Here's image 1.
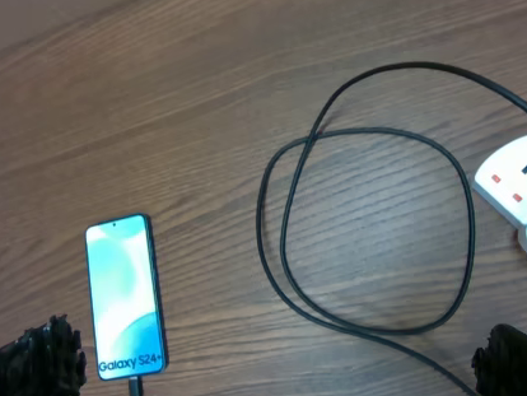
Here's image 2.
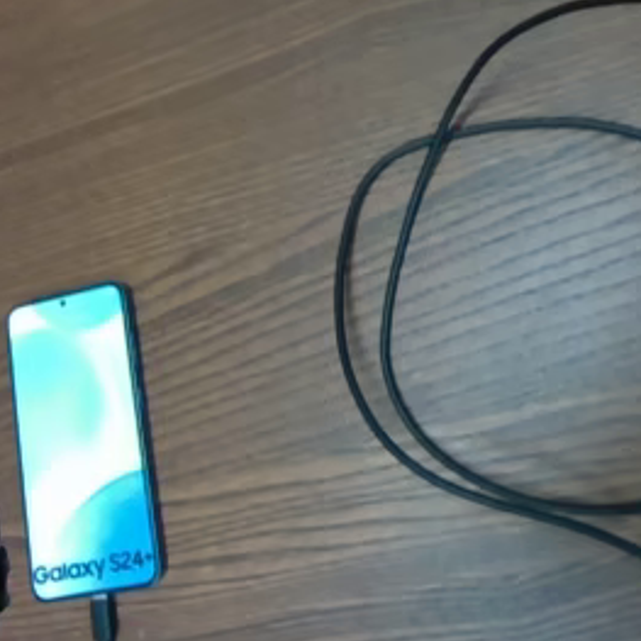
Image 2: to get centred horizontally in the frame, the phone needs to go right.
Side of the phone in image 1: left.
